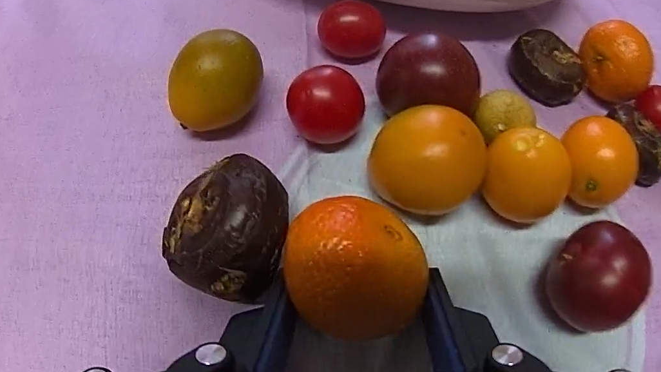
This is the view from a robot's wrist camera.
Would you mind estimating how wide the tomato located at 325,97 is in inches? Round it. 1
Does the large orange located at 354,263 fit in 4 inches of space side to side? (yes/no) yes
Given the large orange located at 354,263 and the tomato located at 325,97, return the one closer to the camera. large orange
